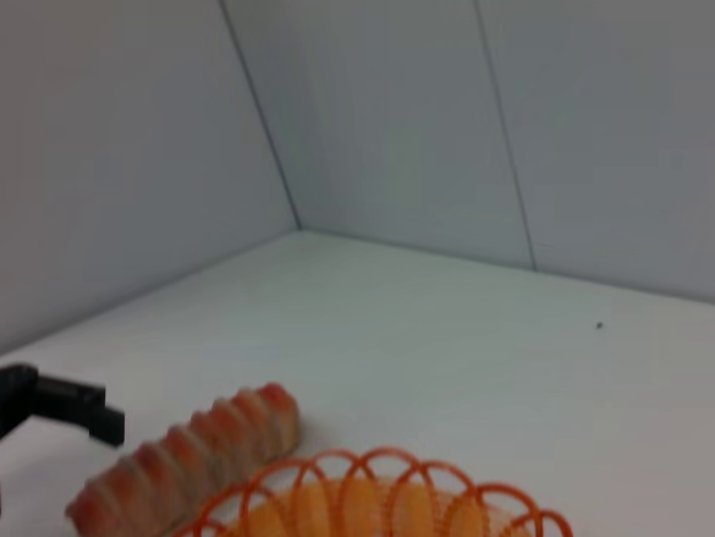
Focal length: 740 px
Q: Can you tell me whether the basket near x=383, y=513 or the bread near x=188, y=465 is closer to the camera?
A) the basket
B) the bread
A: A
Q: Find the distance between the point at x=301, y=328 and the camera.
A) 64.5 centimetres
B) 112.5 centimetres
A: A
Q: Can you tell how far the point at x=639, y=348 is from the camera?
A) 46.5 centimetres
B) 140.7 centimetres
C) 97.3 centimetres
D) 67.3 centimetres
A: A
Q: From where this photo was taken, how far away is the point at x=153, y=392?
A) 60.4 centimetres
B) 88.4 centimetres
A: A
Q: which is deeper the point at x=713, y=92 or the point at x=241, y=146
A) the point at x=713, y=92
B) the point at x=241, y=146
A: B
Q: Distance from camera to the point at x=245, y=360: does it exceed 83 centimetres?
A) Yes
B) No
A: B
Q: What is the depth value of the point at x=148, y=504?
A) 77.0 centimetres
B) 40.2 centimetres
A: B
